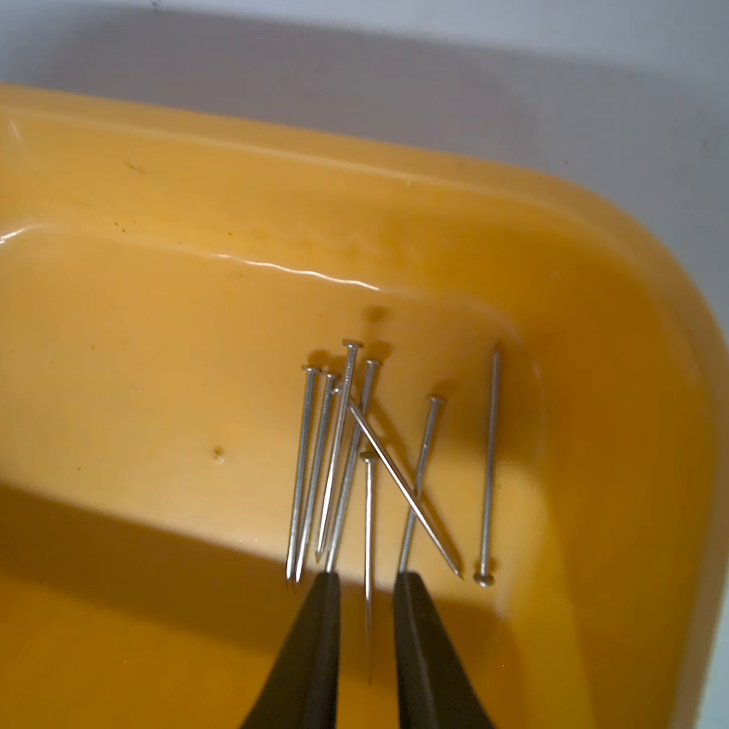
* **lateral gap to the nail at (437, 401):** 2.4cm right
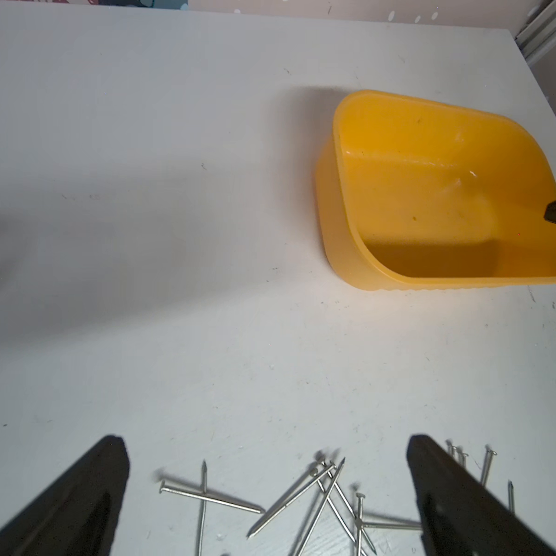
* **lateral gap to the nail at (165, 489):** 6.7cm left
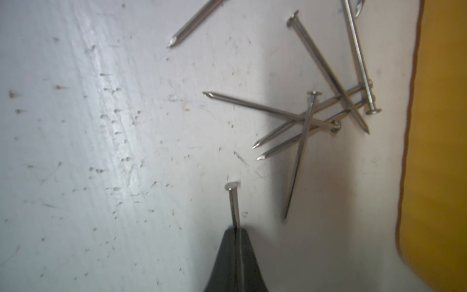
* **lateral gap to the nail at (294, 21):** 2.8cm right
